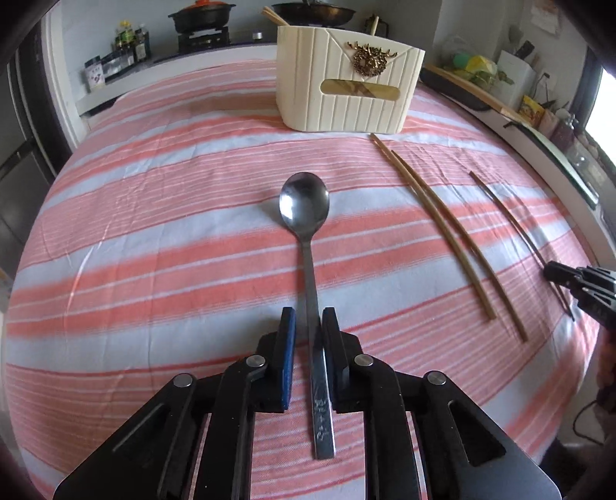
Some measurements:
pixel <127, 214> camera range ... 16 centimeters
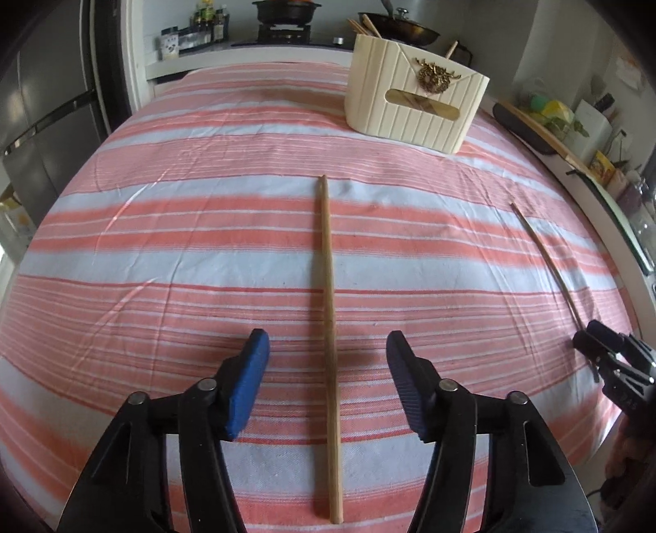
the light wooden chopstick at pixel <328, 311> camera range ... 14 centimeters
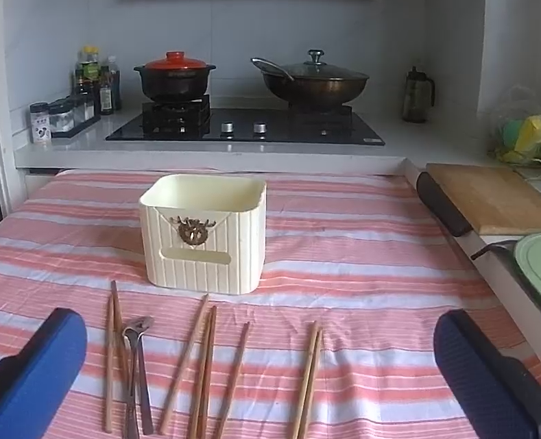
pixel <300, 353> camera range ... 47 centimeters
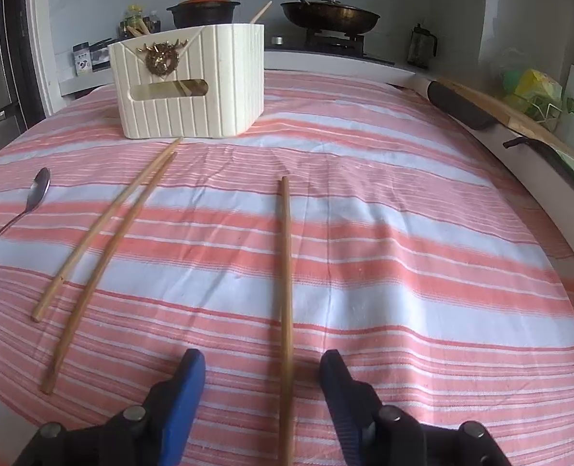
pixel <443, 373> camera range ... 11 centimeters
